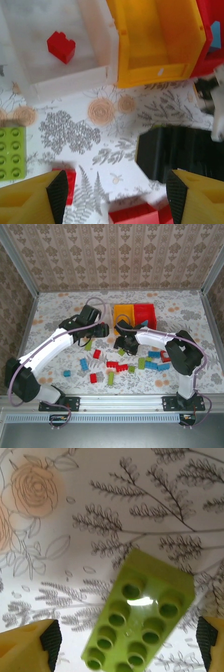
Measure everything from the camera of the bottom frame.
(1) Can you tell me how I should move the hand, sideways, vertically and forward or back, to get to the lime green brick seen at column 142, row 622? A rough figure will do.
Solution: Right: 1 cm, then up: 1 cm, then back: 1 cm.
